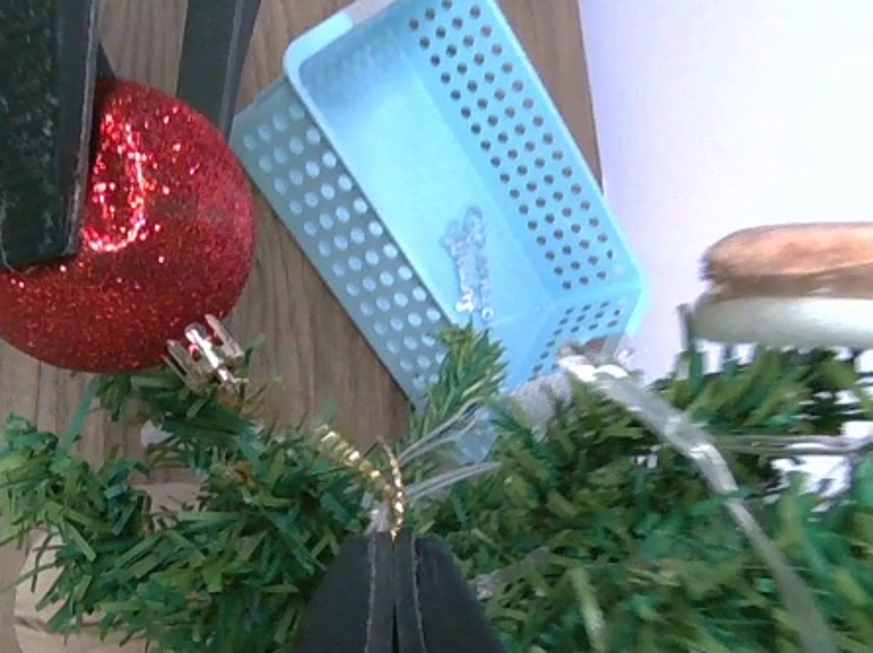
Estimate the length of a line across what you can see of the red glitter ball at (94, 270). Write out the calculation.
Actual size ≈ 4.6 cm
Opposite edges: (20, 350), (221, 135)
Size in the image = √((221 - 20)² + (350 - 135)²) = 294 px
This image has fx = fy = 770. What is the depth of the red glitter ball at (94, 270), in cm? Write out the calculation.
Distance from the camera = focal length · actual size / size in the image = 770 · 4.6 / 294 = 12.0 cm
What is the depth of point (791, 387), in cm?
12.6
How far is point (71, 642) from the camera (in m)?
0.293
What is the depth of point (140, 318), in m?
0.115
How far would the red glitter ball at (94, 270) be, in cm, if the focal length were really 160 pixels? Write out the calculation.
Distance from the camera = focal length · actual size / size in the image = 160 · 4.6 / 294 = 2.5 cm
